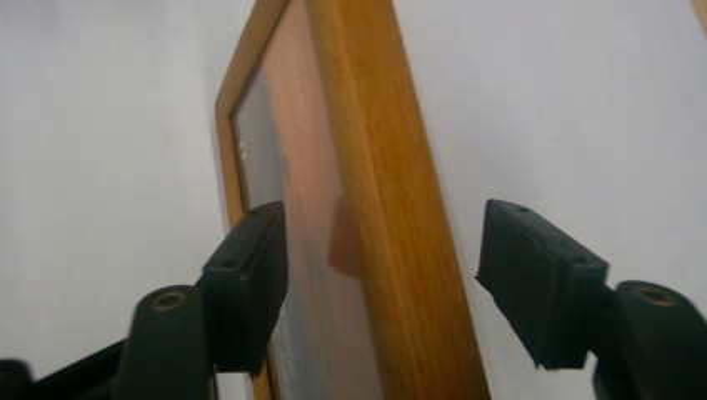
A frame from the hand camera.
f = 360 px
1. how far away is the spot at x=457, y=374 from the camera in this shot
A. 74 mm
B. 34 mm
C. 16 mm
A
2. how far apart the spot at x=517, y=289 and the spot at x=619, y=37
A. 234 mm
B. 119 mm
A
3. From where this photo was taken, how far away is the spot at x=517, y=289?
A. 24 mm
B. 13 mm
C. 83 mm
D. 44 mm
C
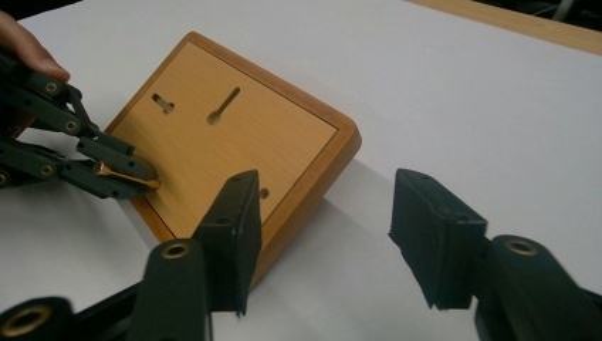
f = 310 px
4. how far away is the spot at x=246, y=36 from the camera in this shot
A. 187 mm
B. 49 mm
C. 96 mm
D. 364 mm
D
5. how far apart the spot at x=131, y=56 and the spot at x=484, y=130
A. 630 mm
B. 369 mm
B
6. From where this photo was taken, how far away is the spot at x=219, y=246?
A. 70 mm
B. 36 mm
A
